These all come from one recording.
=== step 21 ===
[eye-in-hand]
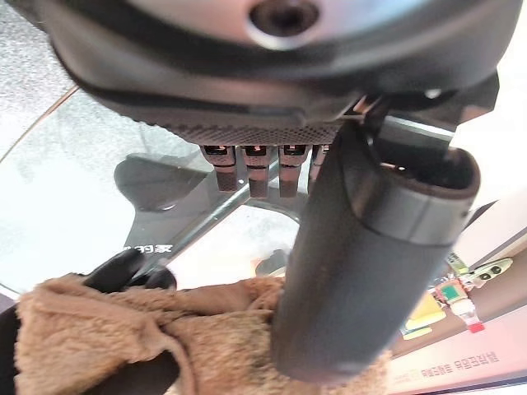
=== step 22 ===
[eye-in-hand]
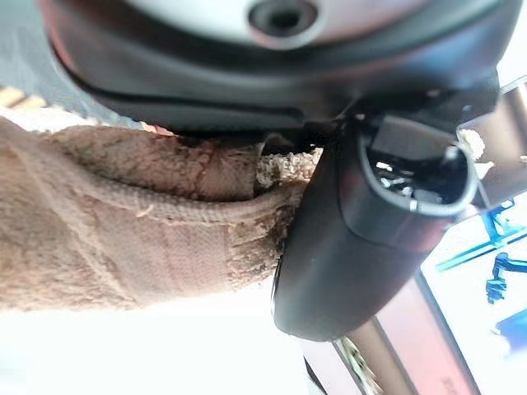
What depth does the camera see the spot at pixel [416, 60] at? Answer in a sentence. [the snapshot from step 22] The distance between the lens and the spot at pixel [416, 60] is 4.5 centimetres.
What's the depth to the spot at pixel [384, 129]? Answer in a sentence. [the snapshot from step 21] The camera depth at the spot at pixel [384, 129] is 5.5 centimetres.
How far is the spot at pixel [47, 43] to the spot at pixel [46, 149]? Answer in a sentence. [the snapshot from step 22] A string stretched from the spot at pixel [47, 43] to the spot at pixel [46, 149] would measure 107.0 centimetres.
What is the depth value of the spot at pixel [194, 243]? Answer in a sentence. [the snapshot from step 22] The camera depth at the spot at pixel [194, 243] is 7.1 centimetres.
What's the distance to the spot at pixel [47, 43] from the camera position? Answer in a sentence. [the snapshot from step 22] The picture puts the spot at pixel [47, 43] at a depth of 75.6 centimetres.
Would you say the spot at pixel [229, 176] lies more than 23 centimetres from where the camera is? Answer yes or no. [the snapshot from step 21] no
